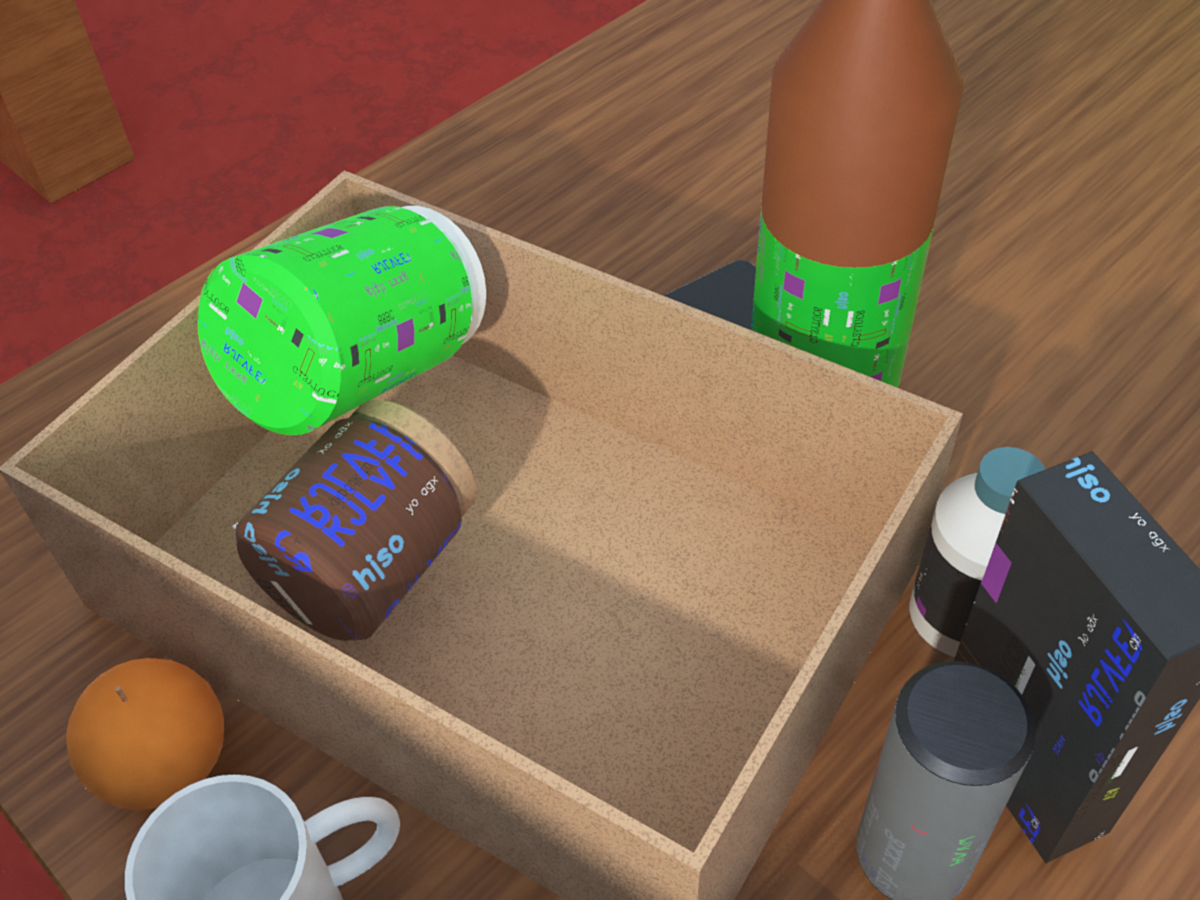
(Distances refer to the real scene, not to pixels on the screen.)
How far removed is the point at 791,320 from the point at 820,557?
0.133m

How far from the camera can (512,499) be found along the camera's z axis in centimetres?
72.7

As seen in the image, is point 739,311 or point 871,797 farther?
point 739,311

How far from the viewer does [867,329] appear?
0.654m

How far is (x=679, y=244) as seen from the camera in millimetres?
869

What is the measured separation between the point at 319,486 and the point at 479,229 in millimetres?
187

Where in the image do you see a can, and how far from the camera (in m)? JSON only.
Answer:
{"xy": [942, 780], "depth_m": 0.476}

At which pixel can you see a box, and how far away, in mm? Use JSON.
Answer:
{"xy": [1087, 645], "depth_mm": 489}

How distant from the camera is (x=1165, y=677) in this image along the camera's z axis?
45.6 centimetres

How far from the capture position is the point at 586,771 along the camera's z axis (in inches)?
24.32

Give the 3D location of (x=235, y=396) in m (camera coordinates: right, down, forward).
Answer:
(-0.178, -0.026, 0.616)

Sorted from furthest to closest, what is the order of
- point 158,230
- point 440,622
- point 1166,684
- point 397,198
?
1. point 158,230
2. point 397,198
3. point 440,622
4. point 1166,684

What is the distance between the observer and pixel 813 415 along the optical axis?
65.5cm

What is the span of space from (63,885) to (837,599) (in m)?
0.407

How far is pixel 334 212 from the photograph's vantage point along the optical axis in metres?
0.739

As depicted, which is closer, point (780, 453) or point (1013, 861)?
point (1013, 861)

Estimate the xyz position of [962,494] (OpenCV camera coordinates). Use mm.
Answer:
(172, 21, 601)

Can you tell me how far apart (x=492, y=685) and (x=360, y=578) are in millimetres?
105

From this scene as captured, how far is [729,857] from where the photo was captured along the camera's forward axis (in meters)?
0.514
